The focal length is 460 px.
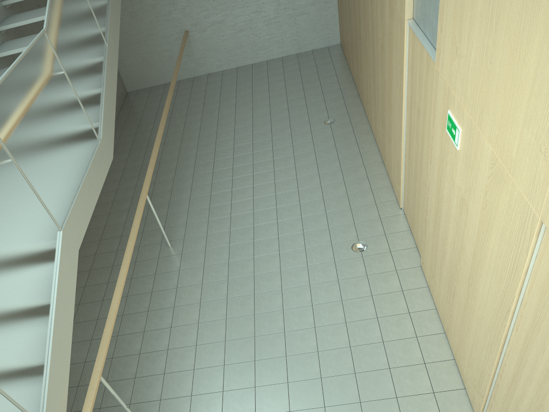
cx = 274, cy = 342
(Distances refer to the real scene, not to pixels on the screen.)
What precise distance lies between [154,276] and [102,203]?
7.51 ft

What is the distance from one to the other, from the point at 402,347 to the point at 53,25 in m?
4.39

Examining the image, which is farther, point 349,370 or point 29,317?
point 349,370

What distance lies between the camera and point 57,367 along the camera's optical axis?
341 centimetres

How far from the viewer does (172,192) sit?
23.0ft

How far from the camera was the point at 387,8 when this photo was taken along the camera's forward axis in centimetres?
479

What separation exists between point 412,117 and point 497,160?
227cm

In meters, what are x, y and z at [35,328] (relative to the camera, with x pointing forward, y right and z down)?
(3.26, -1.71, -0.10)

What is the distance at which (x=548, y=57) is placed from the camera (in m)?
1.94

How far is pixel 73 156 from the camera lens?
4.17 m

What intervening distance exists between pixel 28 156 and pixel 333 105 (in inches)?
229

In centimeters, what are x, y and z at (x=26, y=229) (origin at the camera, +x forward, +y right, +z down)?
(332, -181, -82)

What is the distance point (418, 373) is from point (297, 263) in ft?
6.73

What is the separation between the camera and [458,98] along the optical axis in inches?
122

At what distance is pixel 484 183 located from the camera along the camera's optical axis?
2.85m

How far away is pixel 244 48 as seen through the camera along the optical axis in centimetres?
946

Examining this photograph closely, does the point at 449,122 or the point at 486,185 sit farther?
the point at 449,122

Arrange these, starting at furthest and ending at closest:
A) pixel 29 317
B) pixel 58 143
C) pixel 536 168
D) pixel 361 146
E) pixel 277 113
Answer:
pixel 277 113
pixel 361 146
pixel 58 143
pixel 29 317
pixel 536 168

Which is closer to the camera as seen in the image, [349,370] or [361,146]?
[349,370]

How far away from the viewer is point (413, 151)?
470 centimetres

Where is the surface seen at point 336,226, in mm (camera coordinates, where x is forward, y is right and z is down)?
(5742, 781, -1465)

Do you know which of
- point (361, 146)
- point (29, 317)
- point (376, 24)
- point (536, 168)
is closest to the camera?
point (536, 168)

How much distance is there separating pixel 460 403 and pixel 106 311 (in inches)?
161
